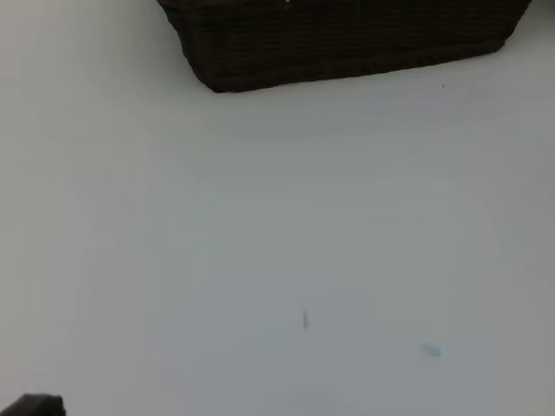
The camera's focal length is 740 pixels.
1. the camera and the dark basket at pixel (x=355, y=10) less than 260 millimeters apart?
No.
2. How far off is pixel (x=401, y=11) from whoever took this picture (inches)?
20.0 inches.
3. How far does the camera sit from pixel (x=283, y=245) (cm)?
46.1 centimeters.
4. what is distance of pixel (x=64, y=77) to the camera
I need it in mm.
554 millimeters.
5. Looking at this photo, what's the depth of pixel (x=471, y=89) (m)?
0.553 meters.
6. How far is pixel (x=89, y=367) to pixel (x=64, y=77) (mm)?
240 millimeters.
